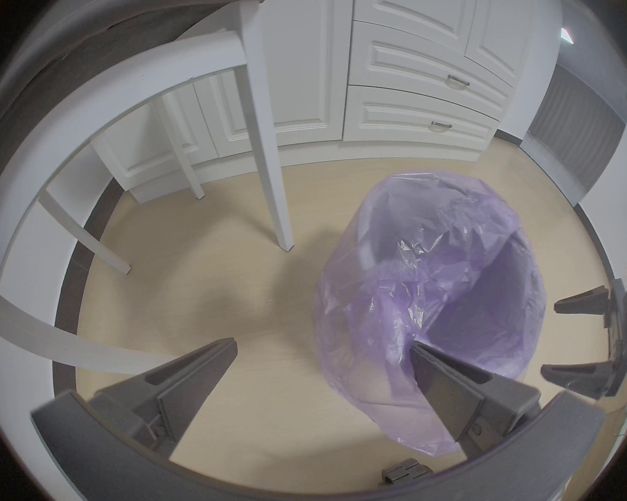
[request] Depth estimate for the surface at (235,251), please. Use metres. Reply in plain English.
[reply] The camera is separated from the surface at (235,251) by 0.419 metres.
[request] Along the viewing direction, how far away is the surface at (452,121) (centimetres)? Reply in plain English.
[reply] The z-distance from the camera to the surface at (452,121) is 48.9 centimetres.
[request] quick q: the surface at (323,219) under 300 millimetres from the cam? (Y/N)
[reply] N
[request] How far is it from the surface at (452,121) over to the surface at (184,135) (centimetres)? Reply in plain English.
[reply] The distance from the surface at (452,121) to the surface at (184,135) is 92.2 centimetres.
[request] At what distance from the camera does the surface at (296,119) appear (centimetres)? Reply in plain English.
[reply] The surface at (296,119) appears at a camera distance of 45.7 centimetres.
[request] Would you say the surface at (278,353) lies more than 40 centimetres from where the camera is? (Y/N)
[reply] N
